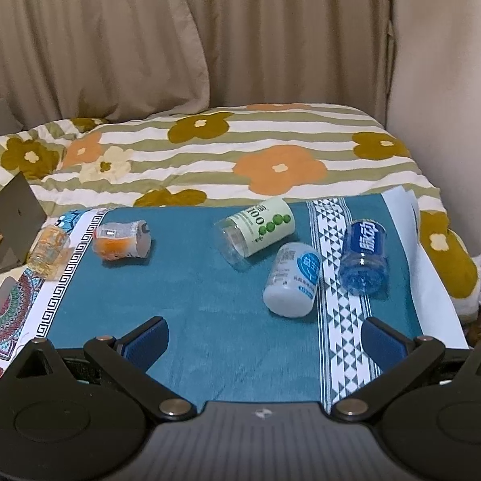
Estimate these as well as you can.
Prompt: If the green-dotted cup at x=259, y=231 stays put and the orange-labelled cup at x=123, y=239 is nudged so they touch, which way is the orange-labelled cup at x=123, y=239 nudged, left or right, as the camera sees it?
Response: right

Prompt: To stop the orange-labelled cup at x=123, y=239 from being pushed sideways into the green-dotted cup at x=259, y=231, which side of the orange-labelled cup at x=123, y=239 should a stopper go on, right or left, as the camera sees it?
Response: right

Prompt: Would nudging the camera leftward bring the grey folded stand at x=14, y=218 closer to the middle of the view?
Response: yes

